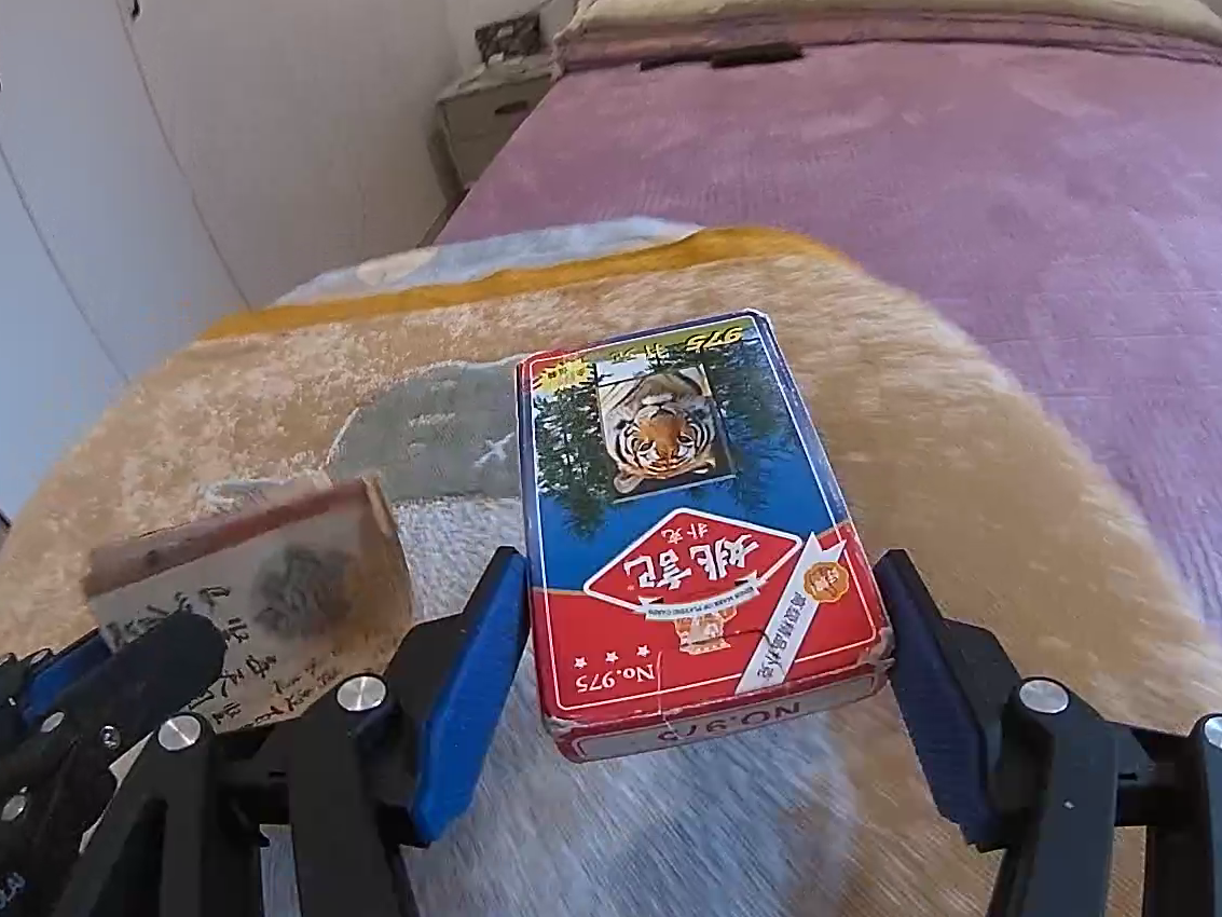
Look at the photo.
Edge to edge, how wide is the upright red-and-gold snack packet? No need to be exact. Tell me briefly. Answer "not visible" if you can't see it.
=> not visible
